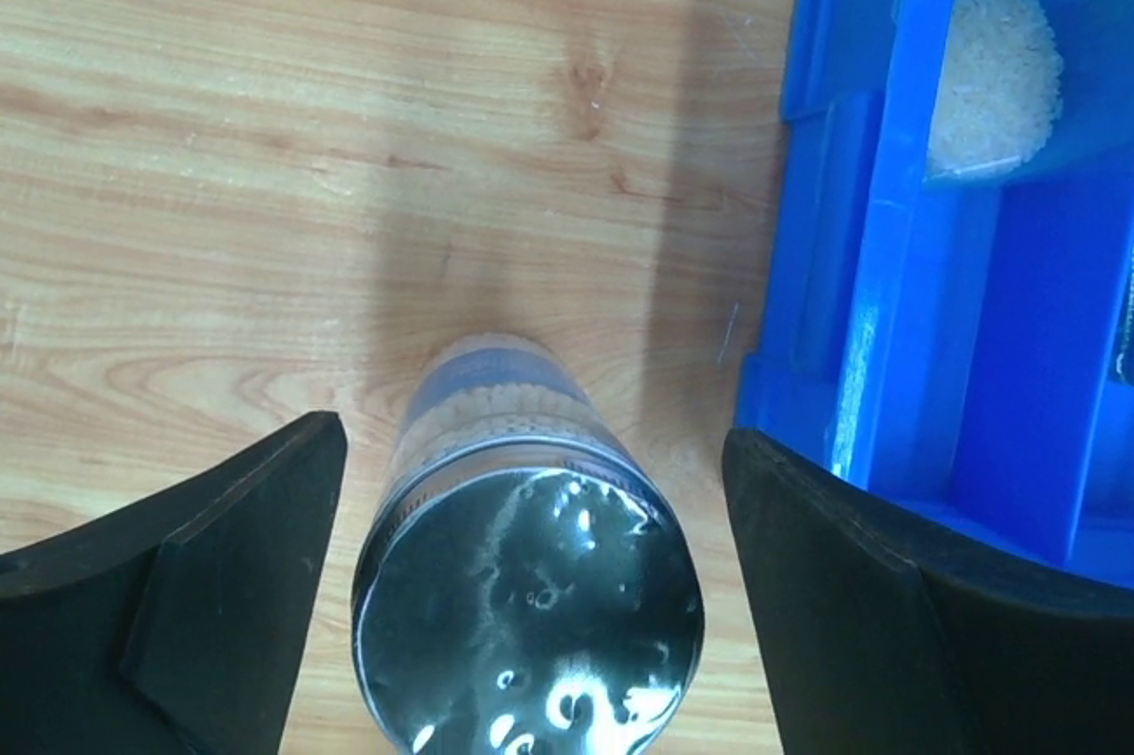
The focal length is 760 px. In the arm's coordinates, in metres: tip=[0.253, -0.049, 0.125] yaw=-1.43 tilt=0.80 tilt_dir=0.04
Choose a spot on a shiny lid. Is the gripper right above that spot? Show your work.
Shiny lid: pixel (527, 602)
Spot straight below the gripper: (529, 437)
Offset right in the image ≈ -0.003 m
Offset up in the image ≈ -0.018 m
Image right, in the arm's axes = (cos(yaw), sin(yaw)) = (cos(-1.43), sin(-1.43)) = (0.140, -0.990)
Image up, in the arm's axes = (-sin(yaw), cos(yaw)) = (0.990, 0.140)
Move = offset right × image right + offset up × image up = -0.003 × (0.140, -0.990) + (-0.018) × (0.990, 0.140) = (-0.018, 0.000) m
Goal = tip + move = (0.253, -0.049) + (-0.018, 0.000) = (0.235, -0.049) m
Distance to move = √((-0.018)² + 0.000²) = 0.018 m
Lined up (within 0.02 m)? 0.018 < 0.02, so yes
